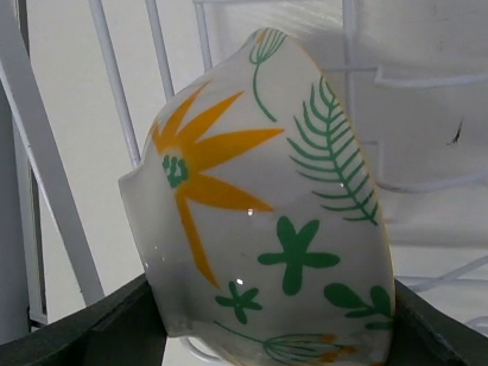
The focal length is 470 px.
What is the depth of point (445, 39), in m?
0.197
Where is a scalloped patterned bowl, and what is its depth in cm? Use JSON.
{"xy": [252, 204], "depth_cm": 10.5}
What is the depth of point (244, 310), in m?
0.113
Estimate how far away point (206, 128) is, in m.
0.111
